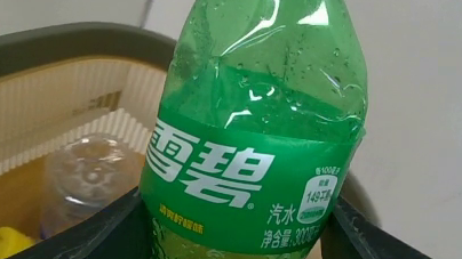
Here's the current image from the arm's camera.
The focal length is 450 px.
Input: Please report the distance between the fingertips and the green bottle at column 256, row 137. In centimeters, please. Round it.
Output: 5 centimeters.
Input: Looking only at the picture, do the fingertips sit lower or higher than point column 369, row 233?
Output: Higher.
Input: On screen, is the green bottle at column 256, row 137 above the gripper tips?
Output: Yes.
